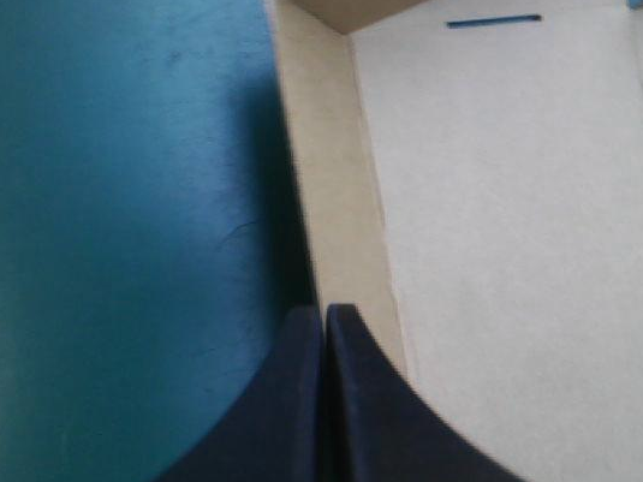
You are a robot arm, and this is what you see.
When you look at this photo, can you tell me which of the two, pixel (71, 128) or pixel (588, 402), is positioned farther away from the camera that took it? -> Pixel (588, 402)
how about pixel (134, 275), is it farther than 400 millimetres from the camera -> No
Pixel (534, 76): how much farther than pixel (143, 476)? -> 46 millimetres
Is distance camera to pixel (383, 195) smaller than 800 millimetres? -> Yes
